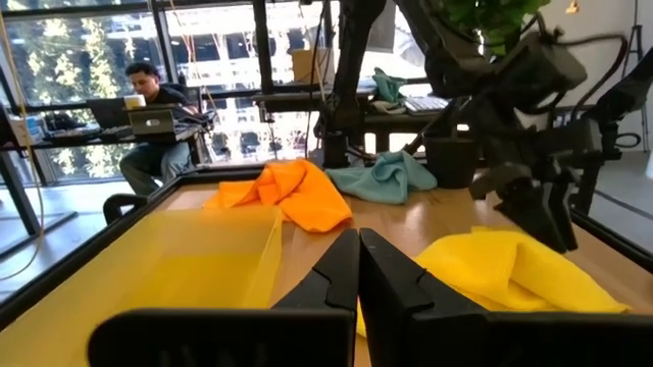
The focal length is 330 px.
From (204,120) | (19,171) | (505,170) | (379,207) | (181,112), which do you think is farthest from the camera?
(19,171)

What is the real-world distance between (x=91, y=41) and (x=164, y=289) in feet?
12.946

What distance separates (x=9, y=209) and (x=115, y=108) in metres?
1.953

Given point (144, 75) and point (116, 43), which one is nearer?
point (144, 75)

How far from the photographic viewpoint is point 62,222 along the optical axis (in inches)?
109.39

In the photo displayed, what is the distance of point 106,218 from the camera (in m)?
0.629

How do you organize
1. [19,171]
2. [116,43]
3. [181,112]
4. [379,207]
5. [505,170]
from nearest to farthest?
[505,170] → [379,207] → [181,112] → [19,171] → [116,43]

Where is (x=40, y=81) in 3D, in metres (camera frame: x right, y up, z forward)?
(-2.995, 1.095, 3.384)

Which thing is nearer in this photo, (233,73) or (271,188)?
(271,188)

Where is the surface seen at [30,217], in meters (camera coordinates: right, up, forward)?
(-2.388, -0.247, 2.605)

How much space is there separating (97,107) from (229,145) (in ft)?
4.481

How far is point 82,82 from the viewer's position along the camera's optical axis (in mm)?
3381

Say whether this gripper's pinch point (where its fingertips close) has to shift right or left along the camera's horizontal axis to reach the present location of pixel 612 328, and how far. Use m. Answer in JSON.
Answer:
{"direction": "right", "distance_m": 0.020}

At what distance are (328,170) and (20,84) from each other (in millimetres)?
4308

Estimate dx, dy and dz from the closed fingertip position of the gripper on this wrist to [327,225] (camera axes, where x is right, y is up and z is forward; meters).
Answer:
(-0.014, -0.042, 0.410)

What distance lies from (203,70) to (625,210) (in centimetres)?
395.6

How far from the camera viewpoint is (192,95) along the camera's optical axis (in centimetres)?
302.2

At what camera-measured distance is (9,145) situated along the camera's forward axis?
1914 millimetres

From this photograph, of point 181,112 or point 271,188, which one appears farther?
point 181,112

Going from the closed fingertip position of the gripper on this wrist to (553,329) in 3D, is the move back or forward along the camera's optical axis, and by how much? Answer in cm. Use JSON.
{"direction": "back", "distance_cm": 7.5}

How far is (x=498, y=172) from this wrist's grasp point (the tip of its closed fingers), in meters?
0.275

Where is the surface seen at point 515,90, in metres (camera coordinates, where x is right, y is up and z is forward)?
(0.209, 0.108, 0.367)

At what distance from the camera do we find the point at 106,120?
2241 mm

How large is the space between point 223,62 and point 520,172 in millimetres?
3489

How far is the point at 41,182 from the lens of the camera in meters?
3.587

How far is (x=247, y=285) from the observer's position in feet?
1.321

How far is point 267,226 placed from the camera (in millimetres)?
455
